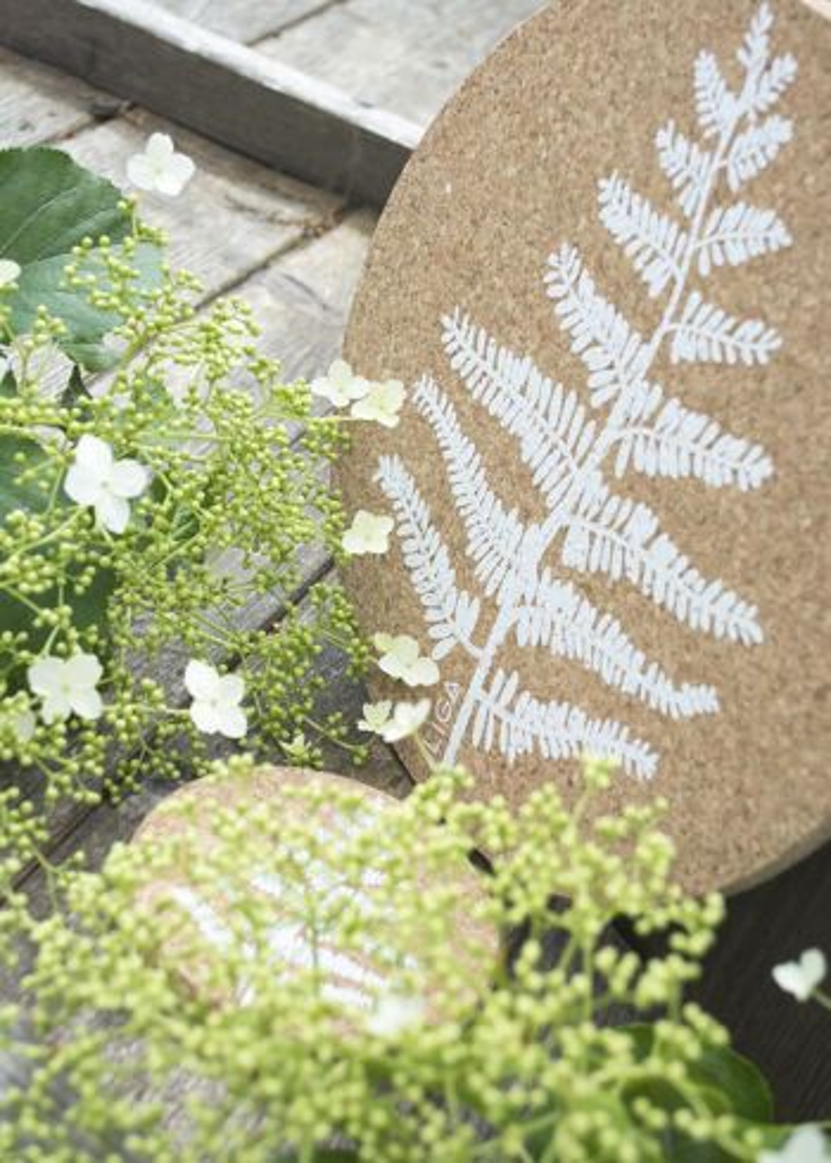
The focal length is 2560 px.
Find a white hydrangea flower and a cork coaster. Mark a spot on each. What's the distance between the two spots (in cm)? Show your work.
White hydrangea flower: pixel (105, 483), depth: about 70.3 cm
Cork coaster: pixel (300, 895), depth: about 64.4 cm
Offset across the image: about 12.0 cm
Depth offset = 70.3 - 64.4 = 5.9 cm
Straight-line distance = sqrt(offset across the image^2 + depth offset^2) = sqrt(12.0^2 + 5.9^2) = 13.4 cm
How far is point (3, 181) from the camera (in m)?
0.80
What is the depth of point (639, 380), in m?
0.73
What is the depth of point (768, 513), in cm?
68.9
